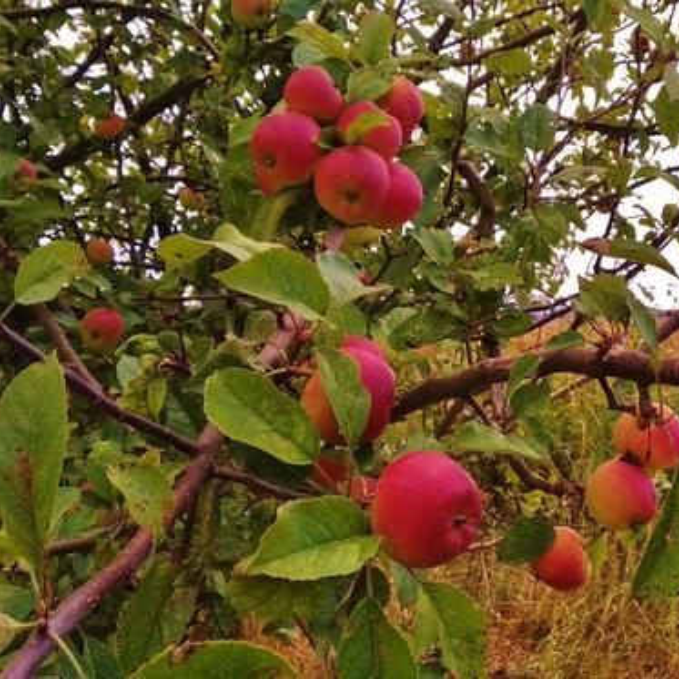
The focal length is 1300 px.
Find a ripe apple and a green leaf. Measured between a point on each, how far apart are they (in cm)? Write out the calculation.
Ripe apple: at (425, 508), depth ~ 64.3 cm
Green leaf: at (30, 457), depth ~ 58.5 cm
Difference in the image plane ~ 17.9 cm
Depth difference = 64.3 - 58.5 = 5.8 cm
Straight-line distance = sqrt(difference in the image plane**2 + depth difference**2) = sqrt(17.9**2 + 5.8**2) = 18.8 cm
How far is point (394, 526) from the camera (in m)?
0.643
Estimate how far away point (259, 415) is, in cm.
65.9
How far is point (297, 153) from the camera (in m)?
0.833
